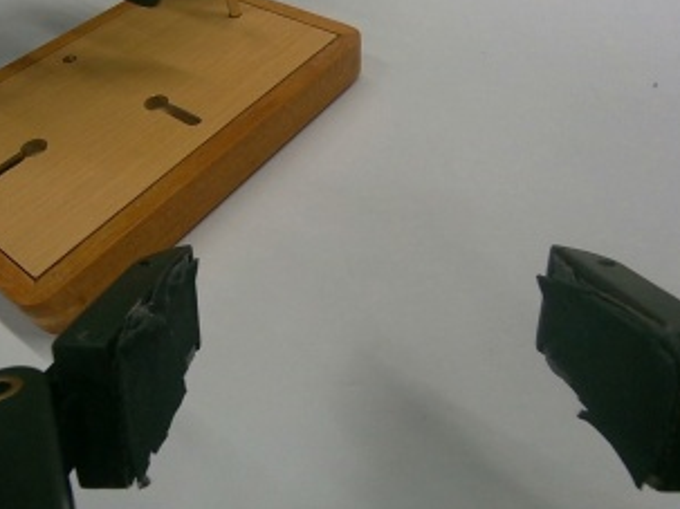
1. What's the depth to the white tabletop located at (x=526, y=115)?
About 21.2 centimetres from the camera.
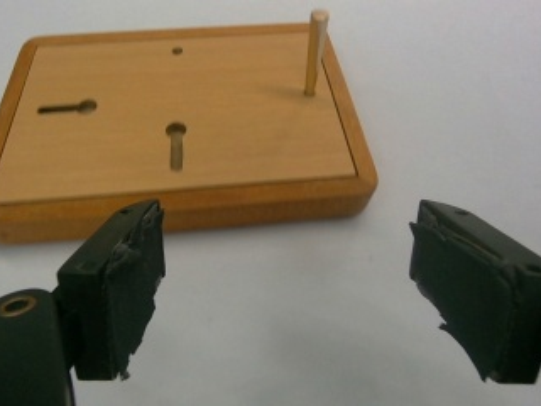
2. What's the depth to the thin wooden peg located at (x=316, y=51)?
About 17.4 centimetres from the camera.
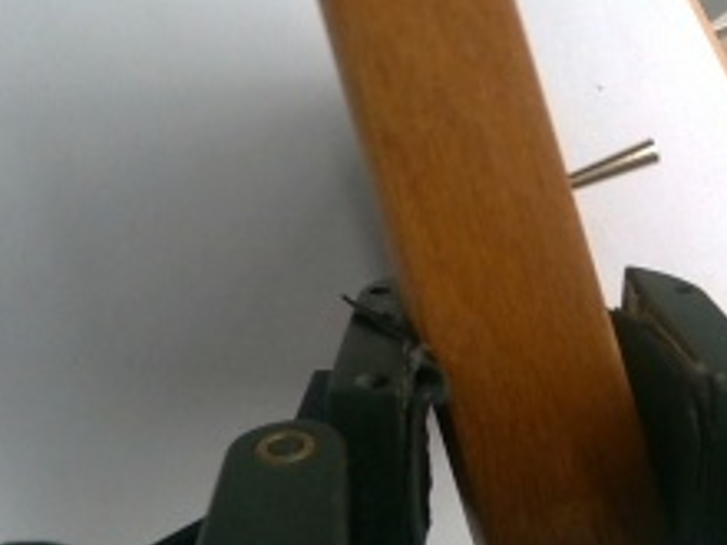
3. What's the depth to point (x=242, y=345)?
About 19.7 centimetres from the camera.
